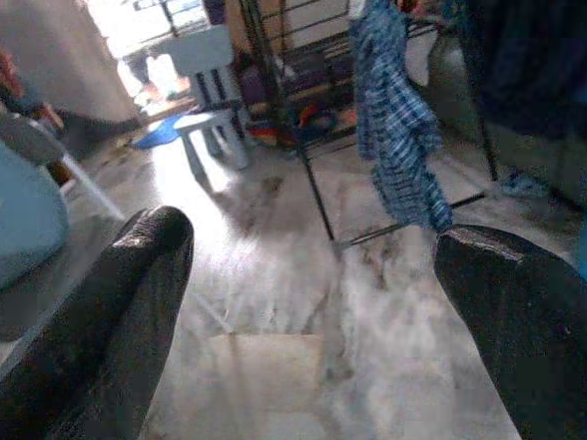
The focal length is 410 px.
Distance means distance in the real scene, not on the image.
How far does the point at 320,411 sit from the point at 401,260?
483 mm

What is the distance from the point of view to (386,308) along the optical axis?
1.041 metres

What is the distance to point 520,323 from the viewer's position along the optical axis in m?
0.072

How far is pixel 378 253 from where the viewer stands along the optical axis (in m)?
1.211

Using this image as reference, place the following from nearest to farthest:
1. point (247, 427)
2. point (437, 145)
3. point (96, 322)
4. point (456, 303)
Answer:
point (96, 322) → point (456, 303) → point (437, 145) → point (247, 427)

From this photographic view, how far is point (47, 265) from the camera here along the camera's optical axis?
35.02 inches

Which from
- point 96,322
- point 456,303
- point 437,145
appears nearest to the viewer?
point 96,322

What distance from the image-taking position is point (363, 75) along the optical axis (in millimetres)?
645

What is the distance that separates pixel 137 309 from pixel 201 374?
3.409ft

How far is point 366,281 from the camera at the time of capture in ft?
3.727

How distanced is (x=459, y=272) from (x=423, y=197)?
23.59 inches

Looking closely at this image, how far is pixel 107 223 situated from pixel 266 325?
1.578ft

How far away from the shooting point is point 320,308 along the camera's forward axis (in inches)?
43.36

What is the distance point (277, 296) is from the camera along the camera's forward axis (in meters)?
1.184

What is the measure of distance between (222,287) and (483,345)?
123.2 cm

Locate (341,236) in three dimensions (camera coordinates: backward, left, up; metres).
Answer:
(-1.326, -0.159, -0.054)

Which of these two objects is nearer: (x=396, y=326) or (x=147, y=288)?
(x=147, y=288)

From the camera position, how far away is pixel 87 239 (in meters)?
0.927

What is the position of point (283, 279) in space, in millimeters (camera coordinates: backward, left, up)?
(-1232, 31, -180)

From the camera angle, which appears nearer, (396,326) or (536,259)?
(536,259)

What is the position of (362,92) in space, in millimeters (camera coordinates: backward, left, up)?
(-677, -117, 216)

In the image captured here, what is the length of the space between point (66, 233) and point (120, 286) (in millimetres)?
1018

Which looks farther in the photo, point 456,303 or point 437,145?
point 437,145
